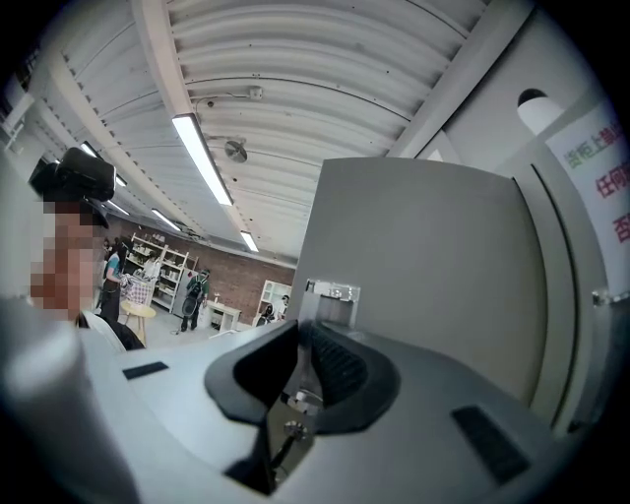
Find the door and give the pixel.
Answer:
(433,266)

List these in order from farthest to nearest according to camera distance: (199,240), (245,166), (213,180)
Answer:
(199,240) → (245,166) → (213,180)

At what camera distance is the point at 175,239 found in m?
4.44

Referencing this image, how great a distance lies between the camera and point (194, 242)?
4.54 metres

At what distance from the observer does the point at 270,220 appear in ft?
9.20

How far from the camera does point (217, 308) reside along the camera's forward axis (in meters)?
3.88

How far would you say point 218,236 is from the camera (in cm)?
433.9

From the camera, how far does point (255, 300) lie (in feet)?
14.40

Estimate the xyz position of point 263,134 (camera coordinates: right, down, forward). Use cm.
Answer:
(-43.1, -107.3, 114.4)

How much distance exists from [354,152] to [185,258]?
5.14 meters

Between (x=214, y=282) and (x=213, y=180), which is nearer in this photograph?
(x=213, y=180)

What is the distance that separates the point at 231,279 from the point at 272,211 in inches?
125.35

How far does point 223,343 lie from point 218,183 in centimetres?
172.7

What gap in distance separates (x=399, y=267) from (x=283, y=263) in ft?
15.37

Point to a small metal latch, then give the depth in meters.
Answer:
[330,293], 0.115 meters

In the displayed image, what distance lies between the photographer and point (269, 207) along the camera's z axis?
2348 millimetres

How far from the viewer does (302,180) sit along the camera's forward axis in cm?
165.6

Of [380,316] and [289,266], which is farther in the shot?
[289,266]

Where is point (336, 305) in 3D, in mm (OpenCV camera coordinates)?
(20, 43, 111)
